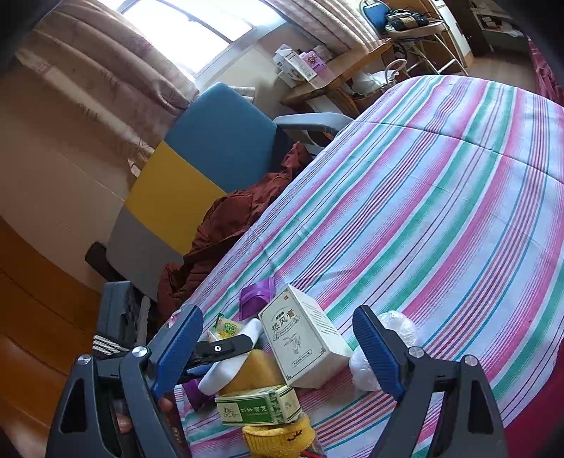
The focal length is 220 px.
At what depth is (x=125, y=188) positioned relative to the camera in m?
1.015

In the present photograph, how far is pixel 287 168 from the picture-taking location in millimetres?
544

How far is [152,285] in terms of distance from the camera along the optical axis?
1.044 metres

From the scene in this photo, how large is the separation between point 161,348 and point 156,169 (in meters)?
0.995

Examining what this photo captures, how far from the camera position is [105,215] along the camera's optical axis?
1031 millimetres

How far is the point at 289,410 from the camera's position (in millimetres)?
139

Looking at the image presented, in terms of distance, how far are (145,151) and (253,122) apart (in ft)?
1.979

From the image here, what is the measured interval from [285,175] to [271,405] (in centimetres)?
51.0

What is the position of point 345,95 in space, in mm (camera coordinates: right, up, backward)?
(266, 583, -661)

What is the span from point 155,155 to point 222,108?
0.367 metres

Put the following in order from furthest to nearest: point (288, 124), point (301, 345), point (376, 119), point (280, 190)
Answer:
point (288, 124) → point (280, 190) → point (376, 119) → point (301, 345)

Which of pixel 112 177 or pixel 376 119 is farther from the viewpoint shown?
pixel 112 177

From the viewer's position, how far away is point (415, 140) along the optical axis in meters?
0.252

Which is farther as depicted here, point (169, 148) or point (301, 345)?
point (169, 148)

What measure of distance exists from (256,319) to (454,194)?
0.888 ft

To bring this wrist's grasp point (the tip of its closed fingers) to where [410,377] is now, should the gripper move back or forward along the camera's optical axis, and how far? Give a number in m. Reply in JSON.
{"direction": "back", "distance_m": 0.072}

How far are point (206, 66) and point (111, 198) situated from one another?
94.7 cm

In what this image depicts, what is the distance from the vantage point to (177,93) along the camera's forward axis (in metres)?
0.750

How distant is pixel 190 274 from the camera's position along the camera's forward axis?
596 mm

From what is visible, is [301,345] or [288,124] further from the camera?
[288,124]

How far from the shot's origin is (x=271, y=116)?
3.518 ft

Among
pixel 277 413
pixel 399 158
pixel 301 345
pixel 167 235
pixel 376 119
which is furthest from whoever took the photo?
pixel 167 235

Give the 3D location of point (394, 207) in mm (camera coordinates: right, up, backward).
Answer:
(144, 48, -235)

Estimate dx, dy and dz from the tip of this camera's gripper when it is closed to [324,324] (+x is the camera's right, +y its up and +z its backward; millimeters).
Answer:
(44, -38, -66)

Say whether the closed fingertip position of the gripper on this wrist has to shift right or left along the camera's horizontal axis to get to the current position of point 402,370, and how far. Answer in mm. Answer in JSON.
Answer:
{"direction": "right", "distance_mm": 46}

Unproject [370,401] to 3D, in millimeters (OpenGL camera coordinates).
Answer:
(82, -136, -141)

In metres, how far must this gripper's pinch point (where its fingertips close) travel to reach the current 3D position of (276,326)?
0.090
